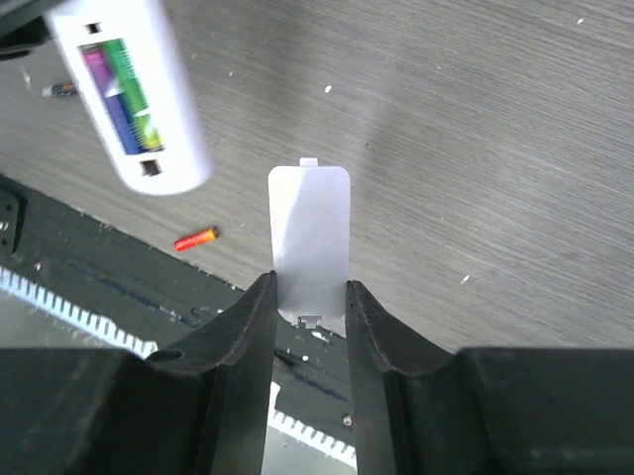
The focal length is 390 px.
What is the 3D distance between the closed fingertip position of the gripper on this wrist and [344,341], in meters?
0.218

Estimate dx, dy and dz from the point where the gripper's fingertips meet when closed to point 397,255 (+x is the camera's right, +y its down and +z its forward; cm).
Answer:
(6.8, -0.3, 17.1)

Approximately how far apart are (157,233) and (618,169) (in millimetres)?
377

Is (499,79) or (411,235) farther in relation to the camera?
(411,235)

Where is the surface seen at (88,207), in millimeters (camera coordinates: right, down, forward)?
(-222, -29, 372)

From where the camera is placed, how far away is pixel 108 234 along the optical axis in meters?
0.374

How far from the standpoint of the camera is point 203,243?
1.167 ft

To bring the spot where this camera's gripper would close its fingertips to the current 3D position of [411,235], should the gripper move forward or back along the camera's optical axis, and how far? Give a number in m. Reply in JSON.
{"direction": "forward", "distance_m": 0.164}

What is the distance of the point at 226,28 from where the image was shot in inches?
11.80

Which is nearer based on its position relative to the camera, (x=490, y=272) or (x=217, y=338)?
(x=217, y=338)

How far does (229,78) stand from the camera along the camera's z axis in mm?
310

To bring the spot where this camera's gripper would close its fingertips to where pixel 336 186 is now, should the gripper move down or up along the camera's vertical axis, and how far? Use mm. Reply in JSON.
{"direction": "up", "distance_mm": 35}

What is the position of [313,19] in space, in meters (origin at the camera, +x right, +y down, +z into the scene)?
(-0.004, -0.162, 0.285)

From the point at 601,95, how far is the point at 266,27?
242 millimetres

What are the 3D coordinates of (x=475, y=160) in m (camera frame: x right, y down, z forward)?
(0.117, -0.057, 0.288)

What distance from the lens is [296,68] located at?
29.7cm

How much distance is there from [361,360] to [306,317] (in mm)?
69

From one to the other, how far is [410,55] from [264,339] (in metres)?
0.252

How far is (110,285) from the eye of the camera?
388 mm

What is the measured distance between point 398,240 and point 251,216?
5.02 inches

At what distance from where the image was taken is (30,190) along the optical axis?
0.379 m

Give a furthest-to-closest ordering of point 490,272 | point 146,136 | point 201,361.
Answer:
1. point 490,272
2. point 146,136
3. point 201,361

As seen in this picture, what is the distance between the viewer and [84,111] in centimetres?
34.5

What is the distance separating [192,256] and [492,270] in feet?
0.859

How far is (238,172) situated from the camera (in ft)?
1.082

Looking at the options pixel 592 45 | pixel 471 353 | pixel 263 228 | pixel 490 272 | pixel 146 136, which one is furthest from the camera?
pixel 263 228

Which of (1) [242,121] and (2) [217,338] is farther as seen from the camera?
(1) [242,121]
